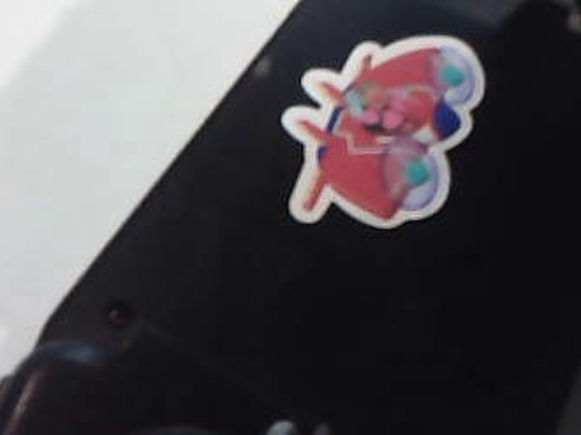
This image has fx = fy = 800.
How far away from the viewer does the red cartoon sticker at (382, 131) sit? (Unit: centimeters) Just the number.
15.1

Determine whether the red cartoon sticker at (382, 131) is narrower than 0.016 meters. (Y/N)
N.

